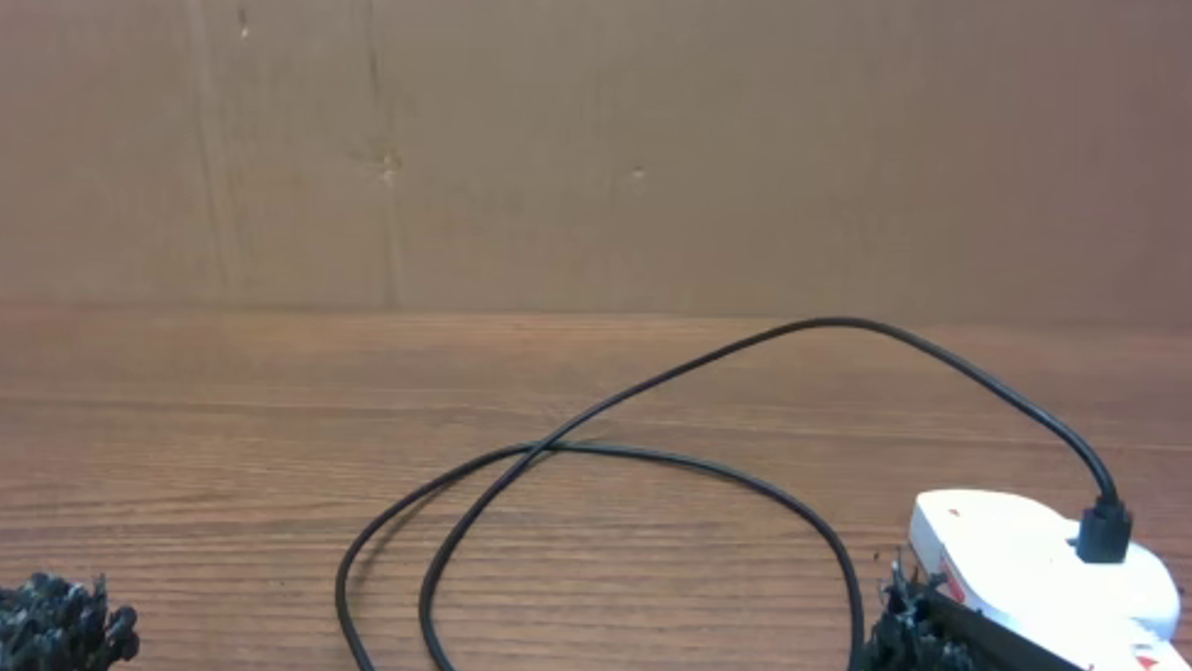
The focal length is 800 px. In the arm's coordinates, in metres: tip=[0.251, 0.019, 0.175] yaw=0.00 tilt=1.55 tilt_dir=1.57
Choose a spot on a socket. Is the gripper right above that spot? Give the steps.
Socket: at (1053, 584)
Spot straight below the gripper: below the picture
Gap right in the picture: about 0.193 m
Gap up in the picture: about 0.145 m
Picture right, in the arm's axes = (cos(yaw), sin(yaw)) = (cos(0.00), sin(0.00)) = (1.000, 0.000)
Picture up, in the arm's axes = (-sin(yaw), cos(yaw)) = (0.000, 1.000)
Move = gap right * picture right + gap up * picture up = 0.193 * (1.000, 0.000) + 0.145 * (0.000, 1.000) = (0.193, 0.145) m
Goal = tip + move = (0.251, 0.019) + (0.193, 0.145) = (0.444, 0.164) m
Length of the move = sqrt(0.193^2 + 0.145^2) = 0.241 m
Lined up (within 0.02 m)? 0.241 >= 0.02, so no
